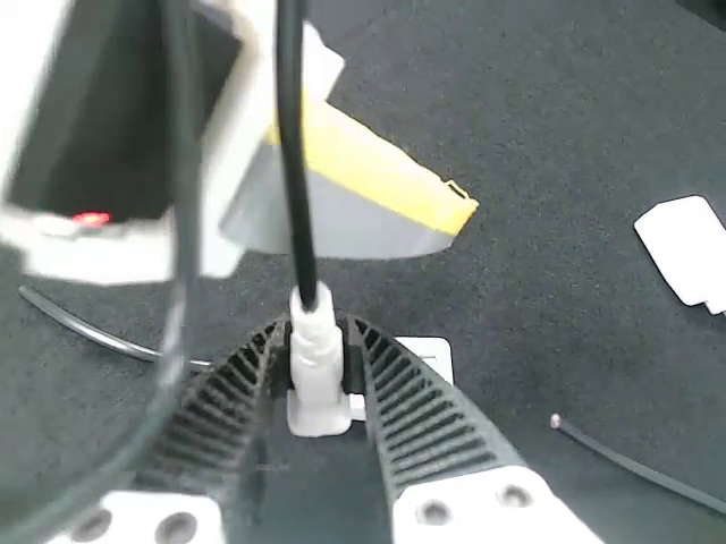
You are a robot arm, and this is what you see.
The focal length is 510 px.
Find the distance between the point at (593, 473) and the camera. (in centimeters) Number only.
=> 19.7
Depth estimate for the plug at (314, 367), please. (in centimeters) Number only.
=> 12.0
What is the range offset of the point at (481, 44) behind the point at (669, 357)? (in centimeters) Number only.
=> 5.8
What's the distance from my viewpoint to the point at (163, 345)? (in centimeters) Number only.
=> 19.4
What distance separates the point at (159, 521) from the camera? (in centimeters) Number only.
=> 7.1
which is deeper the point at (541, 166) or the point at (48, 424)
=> point at (541, 166)
